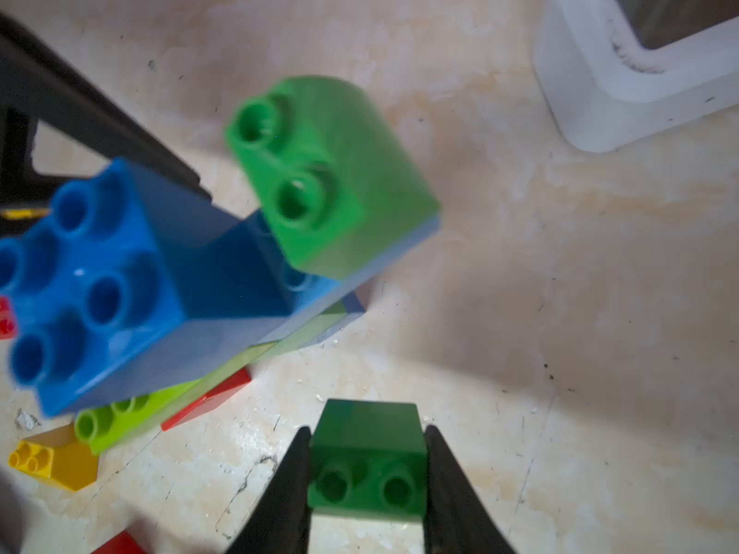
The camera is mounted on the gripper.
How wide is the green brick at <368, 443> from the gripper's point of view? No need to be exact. About 30 mm
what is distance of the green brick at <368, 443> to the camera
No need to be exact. About 84 mm
